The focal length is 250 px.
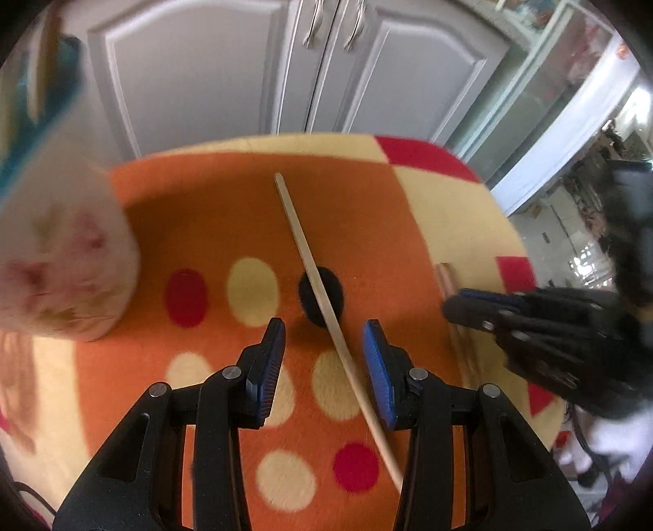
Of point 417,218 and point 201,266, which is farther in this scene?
point 417,218

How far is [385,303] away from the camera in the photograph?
15.7 cm

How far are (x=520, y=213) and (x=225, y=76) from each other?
169.6 cm

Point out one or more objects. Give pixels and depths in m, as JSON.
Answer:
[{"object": "brown stick", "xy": [447, 278], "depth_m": 0.177}, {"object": "pale wooden stick", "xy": [323, 294], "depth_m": 0.147}, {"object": "orange spotted blanket", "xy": [212, 221], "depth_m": 0.154}]

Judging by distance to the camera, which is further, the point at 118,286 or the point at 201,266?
the point at 201,266

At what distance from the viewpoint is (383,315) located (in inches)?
6.02

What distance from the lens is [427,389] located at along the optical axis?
69 millimetres

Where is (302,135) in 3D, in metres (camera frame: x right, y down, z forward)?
(-0.019, -0.121, 0.208)

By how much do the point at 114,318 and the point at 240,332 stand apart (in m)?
0.080

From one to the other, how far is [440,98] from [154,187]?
0.627 metres

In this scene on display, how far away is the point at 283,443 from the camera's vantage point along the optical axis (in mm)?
109

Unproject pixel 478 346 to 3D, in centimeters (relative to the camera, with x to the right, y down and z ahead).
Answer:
(11.8, 6.0, 15.8)

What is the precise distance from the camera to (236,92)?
0.340 metres

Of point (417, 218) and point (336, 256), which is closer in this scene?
point (336, 256)

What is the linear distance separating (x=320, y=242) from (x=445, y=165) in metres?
0.187

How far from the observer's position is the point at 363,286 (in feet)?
0.519

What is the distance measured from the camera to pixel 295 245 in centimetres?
16.0

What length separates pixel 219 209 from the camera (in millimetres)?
159
